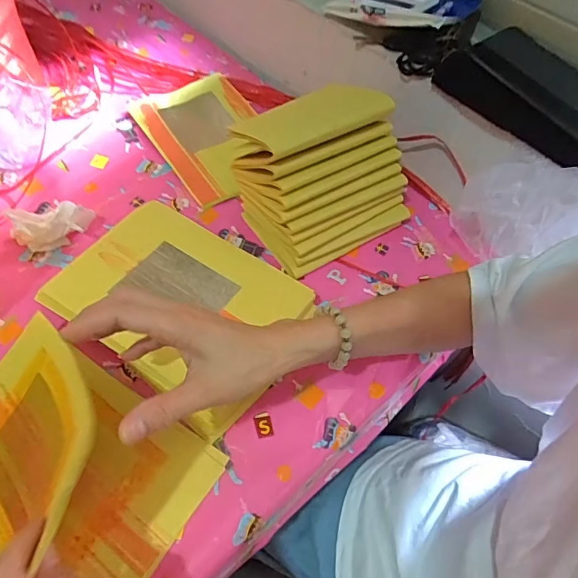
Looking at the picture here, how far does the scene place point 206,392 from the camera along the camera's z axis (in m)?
0.29

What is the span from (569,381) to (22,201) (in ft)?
2.02

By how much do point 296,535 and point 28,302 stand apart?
0.40 meters

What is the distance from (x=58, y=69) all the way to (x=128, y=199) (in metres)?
0.31

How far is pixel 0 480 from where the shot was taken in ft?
1.16

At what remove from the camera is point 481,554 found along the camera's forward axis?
399 millimetres

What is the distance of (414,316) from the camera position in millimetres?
363

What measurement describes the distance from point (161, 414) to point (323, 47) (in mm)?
539

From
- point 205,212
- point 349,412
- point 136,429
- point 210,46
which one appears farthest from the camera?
point 210,46

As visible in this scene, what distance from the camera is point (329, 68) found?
0.62 metres

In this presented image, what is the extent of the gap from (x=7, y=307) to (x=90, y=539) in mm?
253

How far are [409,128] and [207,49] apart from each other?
418mm

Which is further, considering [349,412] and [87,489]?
[349,412]

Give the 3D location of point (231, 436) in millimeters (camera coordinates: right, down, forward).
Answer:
(-53, 136, 402)

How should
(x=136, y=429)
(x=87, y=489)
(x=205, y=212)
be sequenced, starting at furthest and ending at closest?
(x=205, y=212), (x=87, y=489), (x=136, y=429)

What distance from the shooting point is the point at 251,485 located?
1.240 feet

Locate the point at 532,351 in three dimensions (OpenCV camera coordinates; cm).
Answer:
(20.3, 5.2, 36.3)

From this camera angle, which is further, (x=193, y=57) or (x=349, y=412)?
(x=193, y=57)

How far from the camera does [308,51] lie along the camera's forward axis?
2.045ft

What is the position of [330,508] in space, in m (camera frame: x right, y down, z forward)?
(0.049, 0.259, 0.515)

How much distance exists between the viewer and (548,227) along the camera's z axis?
1.509 feet

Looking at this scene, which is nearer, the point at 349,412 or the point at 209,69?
the point at 349,412

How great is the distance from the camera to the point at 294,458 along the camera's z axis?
0.40m
